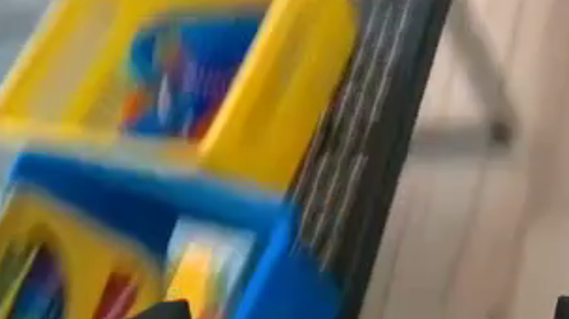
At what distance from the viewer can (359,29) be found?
0.28 metres

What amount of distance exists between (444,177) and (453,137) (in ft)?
0.10

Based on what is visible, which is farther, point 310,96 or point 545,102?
point 545,102

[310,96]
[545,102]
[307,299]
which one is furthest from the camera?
[545,102]

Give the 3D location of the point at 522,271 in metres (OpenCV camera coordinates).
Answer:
(0.130, 0.060, 0.318)

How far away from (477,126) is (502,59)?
55 mm

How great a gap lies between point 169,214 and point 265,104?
0.247 ft

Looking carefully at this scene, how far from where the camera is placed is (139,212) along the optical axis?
28.9cm

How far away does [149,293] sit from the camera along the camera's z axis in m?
0.27

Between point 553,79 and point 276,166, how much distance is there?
222 mm

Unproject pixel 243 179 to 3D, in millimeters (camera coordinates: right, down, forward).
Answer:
(-15, 8, 232)

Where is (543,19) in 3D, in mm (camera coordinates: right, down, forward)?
(174, -93, 408)

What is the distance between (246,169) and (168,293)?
65 mm

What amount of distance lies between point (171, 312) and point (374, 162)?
149mm

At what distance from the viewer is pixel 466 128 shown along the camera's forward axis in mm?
392

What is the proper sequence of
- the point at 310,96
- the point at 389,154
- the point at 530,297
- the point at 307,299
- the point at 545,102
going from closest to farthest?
the point at 307,299, the point at 389,154, the point at 310,96, the point at 530,297, the point at 545,102

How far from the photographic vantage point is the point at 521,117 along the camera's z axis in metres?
0.37

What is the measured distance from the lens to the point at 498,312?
31.3cm

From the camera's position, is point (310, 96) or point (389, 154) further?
point (310, 96)

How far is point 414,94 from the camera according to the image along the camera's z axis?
0.806 feet

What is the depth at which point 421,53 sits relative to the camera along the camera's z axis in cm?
25.5

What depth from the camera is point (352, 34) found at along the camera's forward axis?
27.7 centimetres

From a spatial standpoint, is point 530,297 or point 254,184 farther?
point 530,297
